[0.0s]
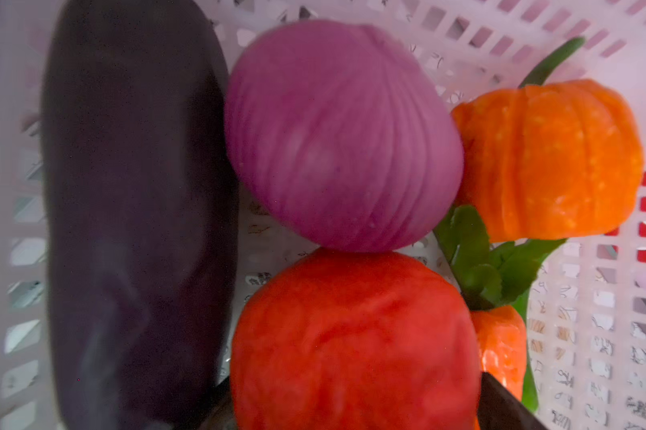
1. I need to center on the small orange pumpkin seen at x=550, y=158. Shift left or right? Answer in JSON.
{"answer": "right"}
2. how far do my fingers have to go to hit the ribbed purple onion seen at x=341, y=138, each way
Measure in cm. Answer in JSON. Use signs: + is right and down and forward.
{"right_cm": -0.4, "down_cm": -7.8, "forward_cm": 0.2}
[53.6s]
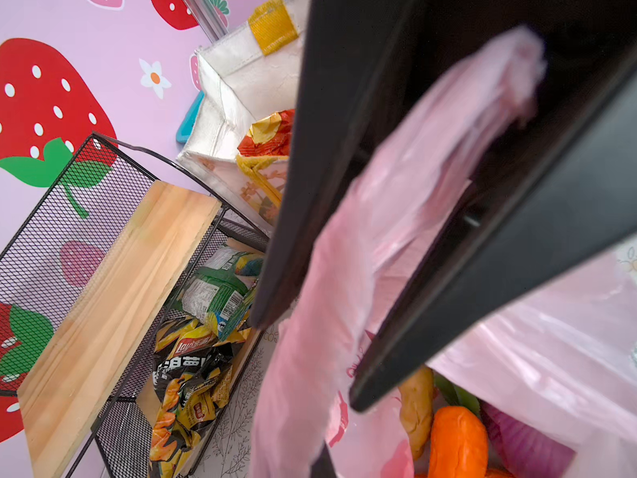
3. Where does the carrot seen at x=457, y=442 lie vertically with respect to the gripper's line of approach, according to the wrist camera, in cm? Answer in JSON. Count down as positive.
{"down_cm": 14.1}
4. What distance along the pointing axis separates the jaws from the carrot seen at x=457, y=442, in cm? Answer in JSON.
{"answer_cm": 6.6}
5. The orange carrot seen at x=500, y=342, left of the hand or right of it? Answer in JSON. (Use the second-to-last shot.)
{"answer": "right"}
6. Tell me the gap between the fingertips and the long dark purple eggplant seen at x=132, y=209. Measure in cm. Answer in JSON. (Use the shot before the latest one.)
{"answer_cm": 8.3}
